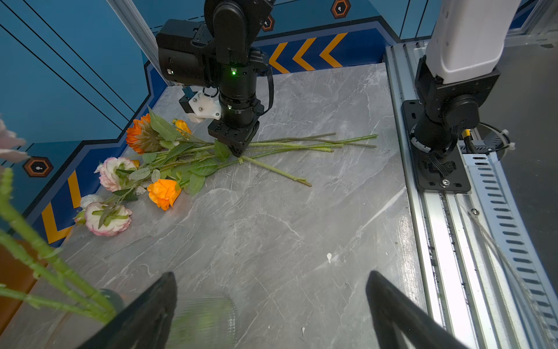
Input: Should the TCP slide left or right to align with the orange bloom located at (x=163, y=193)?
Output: left
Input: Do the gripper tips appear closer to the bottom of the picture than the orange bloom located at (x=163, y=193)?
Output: yes
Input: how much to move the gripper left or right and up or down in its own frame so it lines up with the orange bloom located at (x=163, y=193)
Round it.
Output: 0.22 m to the left / 0.13 m down
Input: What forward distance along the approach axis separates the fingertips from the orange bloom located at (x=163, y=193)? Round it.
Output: 0.28 m
